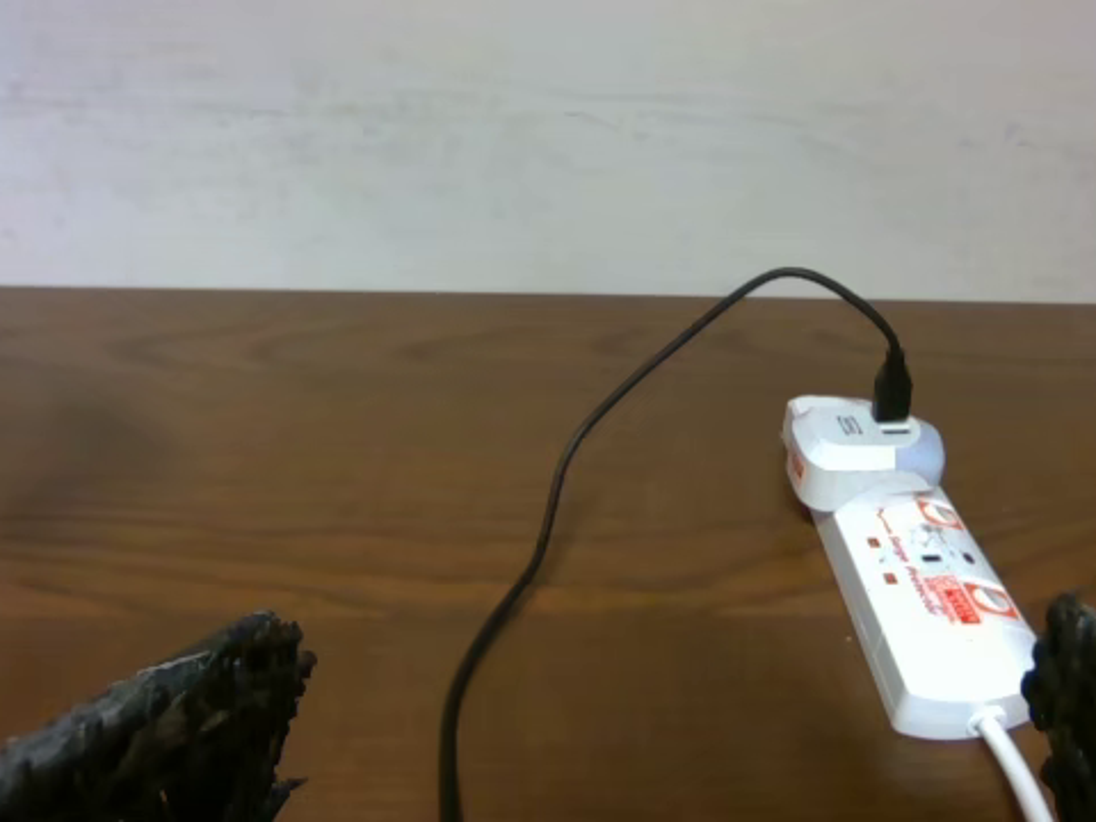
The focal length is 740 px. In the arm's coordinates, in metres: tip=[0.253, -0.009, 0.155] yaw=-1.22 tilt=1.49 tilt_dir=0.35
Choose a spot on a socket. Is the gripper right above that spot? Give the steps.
Socket: at (928, 606)
Going straight down, the gripper lands: below the picture
Error right in the picture ~ 0.110 m
Error up in the picture ~ 0.152 m
Picture right, in the arm's axes = (cos(yaw), sin(yaw)) = (cos(-1.22), sin(-1.22)) = (0.344, -0.939)
Picture up, in the arm's axes = (-sin(yaw), cos(yaw)) = (0.939, 0.344)
Move = error right * picture right + error up * picture up = 0.110 * (0.344, -0.939) + 0.152 * (0.939, 0.344) = (0.181, -0.051) m
Goal = tip + move = (0.253, -0.009) + (0.181, -0.051) = (0.434, -0.060) m
Distance to move = sqrt(0.181**2 + (-0.051)**2) = 0.188 m
Lined up (within 0.02 m)? 0.188 >= 0.02, so no
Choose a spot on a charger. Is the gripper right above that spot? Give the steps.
Charger: at (524, 581)
Going straight down, the gripper lands: below the picture
Error right in the picture ~ -0.055 m
Error up in the picture ~ 0.182 m
Picture right, in the arm's axes = (cos(yaw), sin(yaw)) = (cos(-1.22), sin(-1.22)) = (0.344, -0.939)
Picture up, in the arm's axes = (-sin(yaw), cos(yaw)) = (0.939, 0.344)
Move = error right * picture right + error up * picture up = -0.055 * (0.344, -0.939) + 0.182 * (0.939, 0.344) = (0.152, 0.114) m
Goal = tip + move = (0.253, -0.009) + (0.152, 0.114) = (0.405, 0.105) m
Distance to move = sqrt(0.152**2 + 0.114**2) = 0.190 m
Lined up (within 0.02 m)? 0.190 >= 0.02, so no
